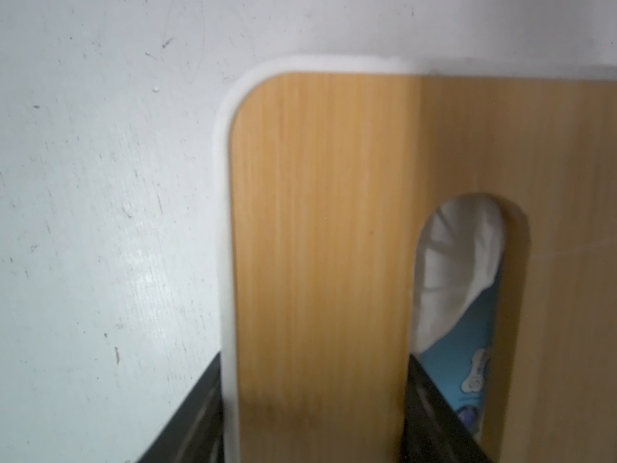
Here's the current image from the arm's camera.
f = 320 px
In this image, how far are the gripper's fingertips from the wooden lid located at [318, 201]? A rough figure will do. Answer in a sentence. I estimate 5 cm.
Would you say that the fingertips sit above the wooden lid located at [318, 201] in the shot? No.
